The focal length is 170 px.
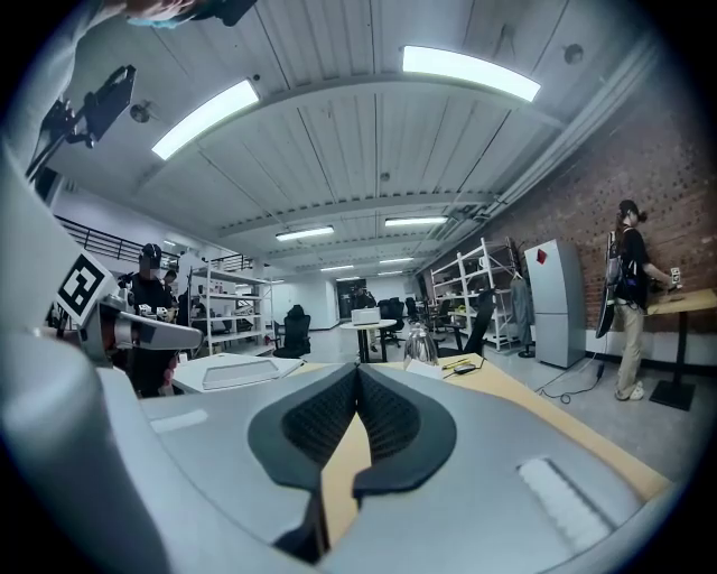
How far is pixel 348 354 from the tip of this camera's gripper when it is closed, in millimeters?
3795

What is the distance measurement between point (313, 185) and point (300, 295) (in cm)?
405.4

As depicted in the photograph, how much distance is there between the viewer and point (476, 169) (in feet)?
6.631

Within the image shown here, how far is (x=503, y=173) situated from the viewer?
6.519 ft

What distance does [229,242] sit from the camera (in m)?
3.490

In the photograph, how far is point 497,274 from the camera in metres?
2.932

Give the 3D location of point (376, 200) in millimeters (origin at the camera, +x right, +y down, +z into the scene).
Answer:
(296, -1411, 2749)

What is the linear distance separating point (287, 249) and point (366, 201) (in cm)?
304.5

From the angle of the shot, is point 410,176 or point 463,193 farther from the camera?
point 463,193

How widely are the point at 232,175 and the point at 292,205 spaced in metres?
1.126

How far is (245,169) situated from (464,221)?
4065mm

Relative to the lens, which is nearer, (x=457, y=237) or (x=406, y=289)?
(x=457, y=237)

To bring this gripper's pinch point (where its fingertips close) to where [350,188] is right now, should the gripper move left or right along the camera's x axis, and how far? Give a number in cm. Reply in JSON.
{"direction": "left", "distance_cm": 14.5}

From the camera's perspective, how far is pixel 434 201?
8.747 feet

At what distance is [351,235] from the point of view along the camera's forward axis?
431.5 cm

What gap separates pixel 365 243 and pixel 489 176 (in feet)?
10.572

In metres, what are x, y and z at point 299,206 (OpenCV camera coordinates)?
(-1.074, -1.346, 2.801)

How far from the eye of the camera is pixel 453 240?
172.89 inches

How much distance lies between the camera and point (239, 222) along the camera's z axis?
114.63 inches

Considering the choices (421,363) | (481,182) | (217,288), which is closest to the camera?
(421,363)

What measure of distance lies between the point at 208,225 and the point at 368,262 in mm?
4326

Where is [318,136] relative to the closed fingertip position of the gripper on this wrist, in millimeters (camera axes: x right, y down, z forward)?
(-441, -1646, 1386)

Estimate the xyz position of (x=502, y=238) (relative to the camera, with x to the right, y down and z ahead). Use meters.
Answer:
(2.799, -0.860, 2.703)

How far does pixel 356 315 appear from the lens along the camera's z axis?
276.6 cm

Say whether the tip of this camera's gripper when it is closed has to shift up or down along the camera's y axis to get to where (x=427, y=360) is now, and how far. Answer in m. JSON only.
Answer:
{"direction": "down", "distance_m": 0.265}

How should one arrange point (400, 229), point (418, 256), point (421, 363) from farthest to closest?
1. point (418, 256)
2. point (400, 229)
3. point (421, 363)

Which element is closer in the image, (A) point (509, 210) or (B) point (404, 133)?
(B) point (404, 133)
